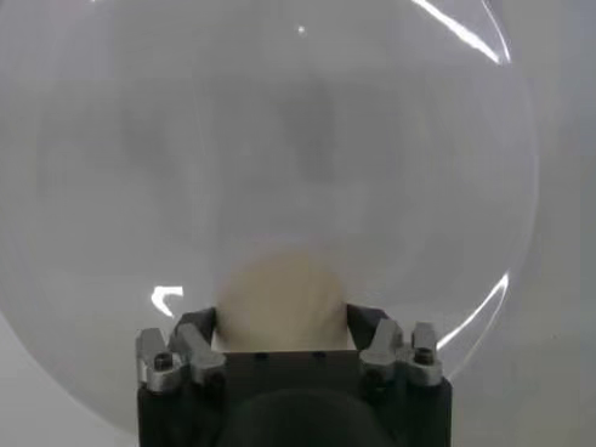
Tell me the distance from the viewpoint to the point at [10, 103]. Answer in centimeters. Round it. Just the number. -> 20
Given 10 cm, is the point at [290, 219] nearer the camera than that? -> No
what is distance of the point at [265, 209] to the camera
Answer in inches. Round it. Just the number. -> 9
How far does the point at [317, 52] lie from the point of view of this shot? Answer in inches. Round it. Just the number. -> 9
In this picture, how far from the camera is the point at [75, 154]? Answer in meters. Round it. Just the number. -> 0.22
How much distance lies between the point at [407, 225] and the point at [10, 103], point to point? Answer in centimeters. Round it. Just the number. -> 24
